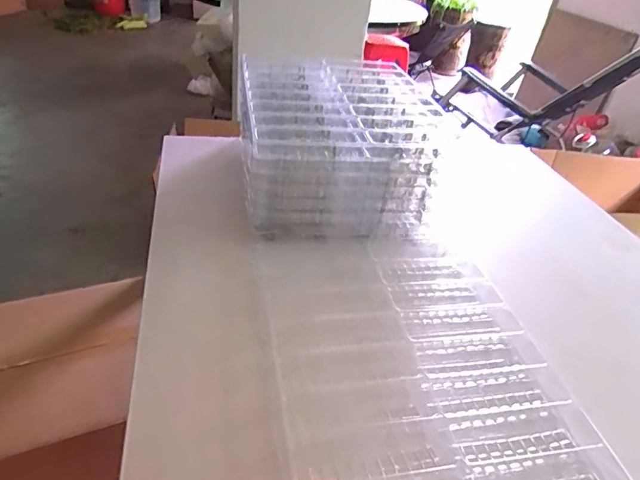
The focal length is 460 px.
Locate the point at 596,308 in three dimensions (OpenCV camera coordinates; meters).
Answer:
(0.424, 0.106, 0.710)

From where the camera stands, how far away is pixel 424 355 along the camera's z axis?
22.82 inches

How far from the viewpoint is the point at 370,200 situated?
0.726 m

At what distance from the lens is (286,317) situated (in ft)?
1.997

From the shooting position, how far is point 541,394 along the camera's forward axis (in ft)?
1.852

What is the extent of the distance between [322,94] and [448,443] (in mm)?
630

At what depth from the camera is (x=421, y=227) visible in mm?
788

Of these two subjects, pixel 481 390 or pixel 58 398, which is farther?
pixel 58 398

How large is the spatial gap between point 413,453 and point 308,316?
0.208 m

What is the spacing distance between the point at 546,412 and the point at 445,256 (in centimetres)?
29.2

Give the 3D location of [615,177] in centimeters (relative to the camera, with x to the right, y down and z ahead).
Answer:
(148.6, -31.7, 233.3)

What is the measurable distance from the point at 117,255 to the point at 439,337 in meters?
1.731

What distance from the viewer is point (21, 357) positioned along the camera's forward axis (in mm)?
832

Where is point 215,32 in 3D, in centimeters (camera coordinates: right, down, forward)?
(-53.3, -105.5, 235.8)

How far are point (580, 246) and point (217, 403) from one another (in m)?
0.674

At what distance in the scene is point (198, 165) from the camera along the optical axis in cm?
96.4

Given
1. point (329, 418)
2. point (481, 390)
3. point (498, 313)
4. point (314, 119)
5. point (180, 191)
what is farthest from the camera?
point (180, 191)

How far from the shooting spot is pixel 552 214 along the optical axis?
87.0 cm

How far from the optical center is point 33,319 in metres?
0.902

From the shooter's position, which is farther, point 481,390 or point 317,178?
point 317,178

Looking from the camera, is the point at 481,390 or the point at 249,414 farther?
the point at 481,390

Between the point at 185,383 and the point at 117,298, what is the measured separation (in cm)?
54.5

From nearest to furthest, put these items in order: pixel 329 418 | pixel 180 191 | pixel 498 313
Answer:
pixel 329 418, pixel 498 313, pixel 180 191
